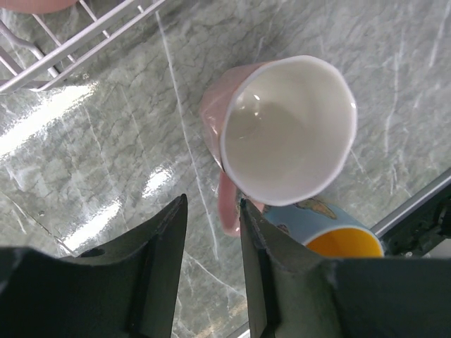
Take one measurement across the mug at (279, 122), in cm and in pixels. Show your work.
Real size ~ 8.0 cm
Edge pixels: (268, 62), (295, 202)
Size in pixels = sqrt((295 - 268)**2 + (202 - 62)**2) = 143 px
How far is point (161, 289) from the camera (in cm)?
9.3
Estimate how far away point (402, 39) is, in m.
0.276
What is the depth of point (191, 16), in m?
0.220
